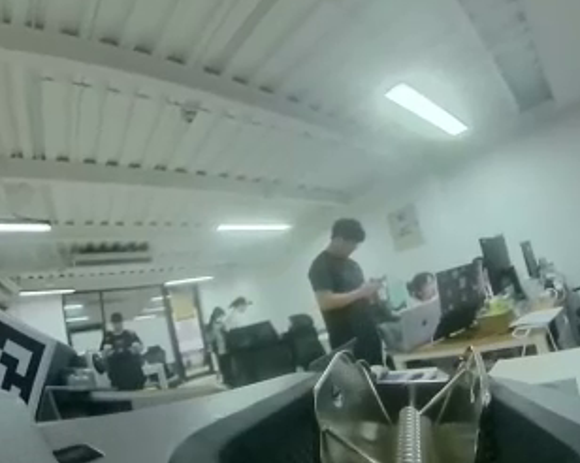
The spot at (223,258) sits 616 cm from the camera.
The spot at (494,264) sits 156 cm from the camera.
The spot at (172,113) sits 276 cm from the camera.
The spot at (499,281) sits 154 cm from the camera.
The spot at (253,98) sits 253 cm from the camera.
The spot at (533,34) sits 156 cm from the camera.
